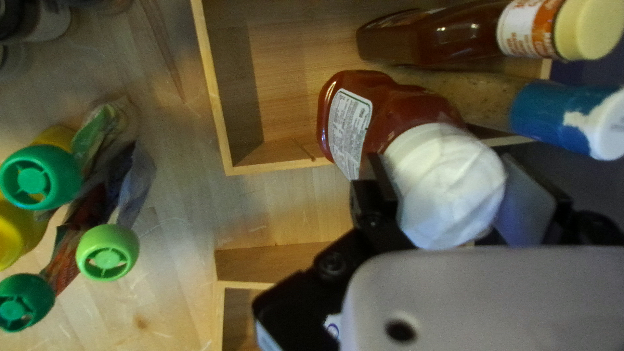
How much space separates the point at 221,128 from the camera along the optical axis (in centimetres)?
27.4

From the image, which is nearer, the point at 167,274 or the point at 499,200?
the point at 499,200

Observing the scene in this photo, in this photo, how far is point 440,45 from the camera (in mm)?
235

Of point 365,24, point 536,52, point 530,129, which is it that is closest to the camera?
point 536,52

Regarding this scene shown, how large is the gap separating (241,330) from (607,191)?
542 mm

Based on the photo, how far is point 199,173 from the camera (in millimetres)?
346

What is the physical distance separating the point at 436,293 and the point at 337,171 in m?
0.319

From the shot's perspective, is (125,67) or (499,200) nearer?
(499,200)

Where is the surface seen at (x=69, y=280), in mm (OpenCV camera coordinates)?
(-158, 74, 228)

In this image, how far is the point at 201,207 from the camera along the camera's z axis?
35.8 centimetres

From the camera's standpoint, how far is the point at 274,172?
1.218ft

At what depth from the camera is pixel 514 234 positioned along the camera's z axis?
0.466ft

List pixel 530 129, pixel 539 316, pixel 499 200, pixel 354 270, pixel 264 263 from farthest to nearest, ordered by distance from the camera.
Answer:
1. pixel 264 263
2. pixel 530 129
3. pixel 499 200
4. pixel 354 270
5. pixel 539 316

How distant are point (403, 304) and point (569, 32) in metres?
0.177

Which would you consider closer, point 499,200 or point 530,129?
point 499,200

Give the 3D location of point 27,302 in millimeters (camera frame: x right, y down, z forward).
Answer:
(-153, 73, 188)

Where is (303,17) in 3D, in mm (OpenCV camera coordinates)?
(-2, -142, 318)

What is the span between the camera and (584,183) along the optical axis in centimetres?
50.9

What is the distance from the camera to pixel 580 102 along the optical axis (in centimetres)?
19.5

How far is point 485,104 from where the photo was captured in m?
0.248

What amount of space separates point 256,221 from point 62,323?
0.223 meters

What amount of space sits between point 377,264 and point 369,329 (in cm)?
2.1

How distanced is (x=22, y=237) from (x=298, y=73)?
0.813 feet
